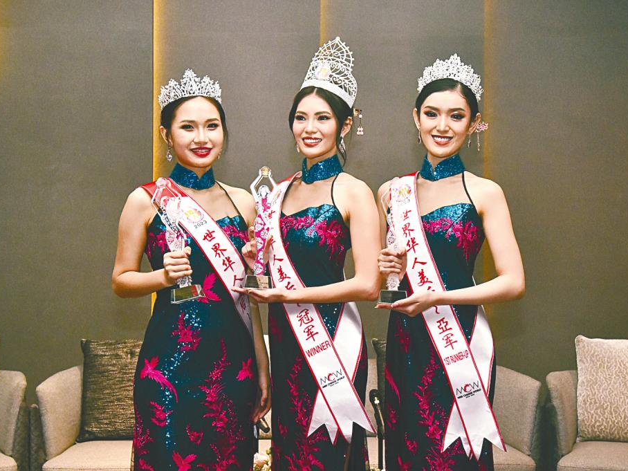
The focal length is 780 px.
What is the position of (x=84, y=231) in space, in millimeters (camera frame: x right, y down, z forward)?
(-1135, -20, 3825)

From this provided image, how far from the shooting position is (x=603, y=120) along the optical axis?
3844mm

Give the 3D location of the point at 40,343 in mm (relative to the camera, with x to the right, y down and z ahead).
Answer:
(-1358, 536, 3847)

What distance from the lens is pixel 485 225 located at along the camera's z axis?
2.21m

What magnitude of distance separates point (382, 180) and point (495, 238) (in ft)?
5.55

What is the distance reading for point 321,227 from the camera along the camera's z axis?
2.21 m

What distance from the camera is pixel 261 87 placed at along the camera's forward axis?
3818 millimetres

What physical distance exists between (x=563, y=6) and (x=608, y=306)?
1501 millimetres

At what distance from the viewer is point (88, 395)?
3389 mm

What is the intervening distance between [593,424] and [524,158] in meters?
1.30

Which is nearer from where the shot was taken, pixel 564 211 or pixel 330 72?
pixel 330 72

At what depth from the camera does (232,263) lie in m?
2.27

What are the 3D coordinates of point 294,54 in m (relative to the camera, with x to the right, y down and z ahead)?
(-0.10, -0.89, 3.83)

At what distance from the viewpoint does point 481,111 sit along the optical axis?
3.87 metres

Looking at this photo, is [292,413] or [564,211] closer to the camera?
[292,413]

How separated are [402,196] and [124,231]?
0.82 meters

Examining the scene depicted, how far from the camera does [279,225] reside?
7.37ft

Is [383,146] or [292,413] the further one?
[383,146]

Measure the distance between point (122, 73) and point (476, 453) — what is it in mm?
2577

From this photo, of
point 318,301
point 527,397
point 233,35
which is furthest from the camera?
point 233,35

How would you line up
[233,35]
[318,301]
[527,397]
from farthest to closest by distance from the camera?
[233,35]
[527,397]
[318,301]

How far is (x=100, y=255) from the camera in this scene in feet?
12.6

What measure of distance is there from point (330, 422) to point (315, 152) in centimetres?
78
